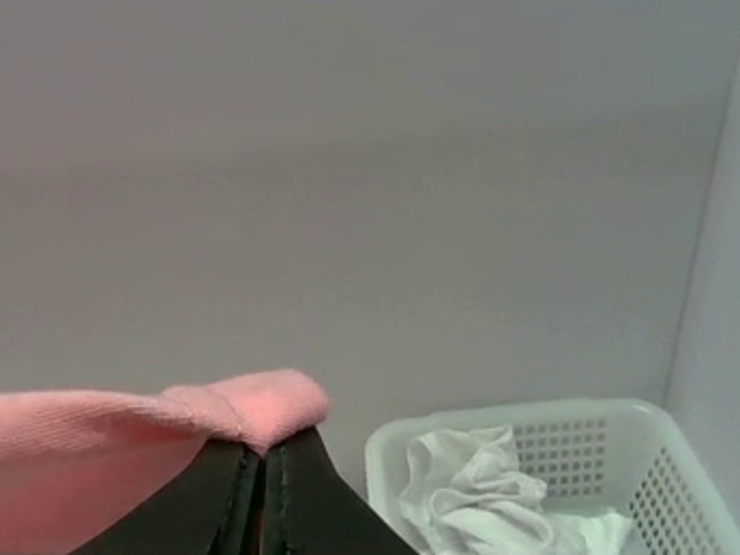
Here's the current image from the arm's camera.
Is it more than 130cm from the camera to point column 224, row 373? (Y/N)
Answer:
N.
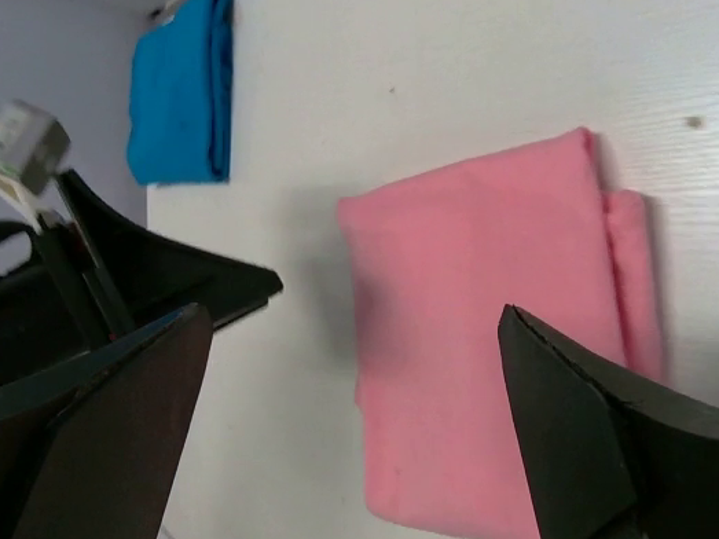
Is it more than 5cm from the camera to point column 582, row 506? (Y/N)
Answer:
Y.
